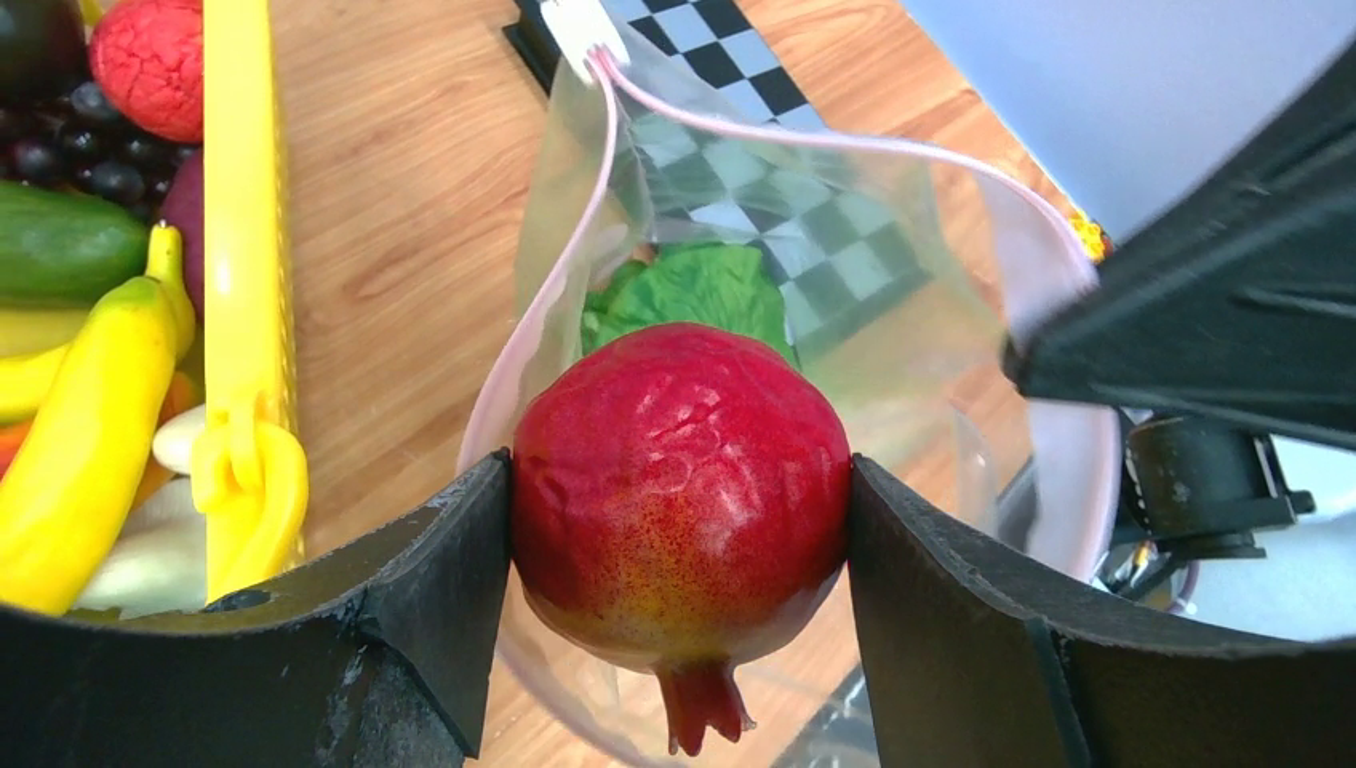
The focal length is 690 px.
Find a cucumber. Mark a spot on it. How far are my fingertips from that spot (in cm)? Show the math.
Where the fingertips would meet: pixel (684, 471), depth ≈ 14.9 cm
Cucumber: pixel (72, 240), depth ≈ 30.4 cm
Ahead = object depth − fingertip depth = 30.4 − 14.9 = 15.5 cm
Right of the fingertips ≈ -27.4 cm
Down from the fingertips ≈ -8.4 cm
Distance = √(ahead² + right² + down²) = √(15.5² + (-27.4)² + (-8.4)²) = 32.6 cm
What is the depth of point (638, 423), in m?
0.120
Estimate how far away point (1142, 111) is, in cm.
60.8
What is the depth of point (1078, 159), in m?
0.668
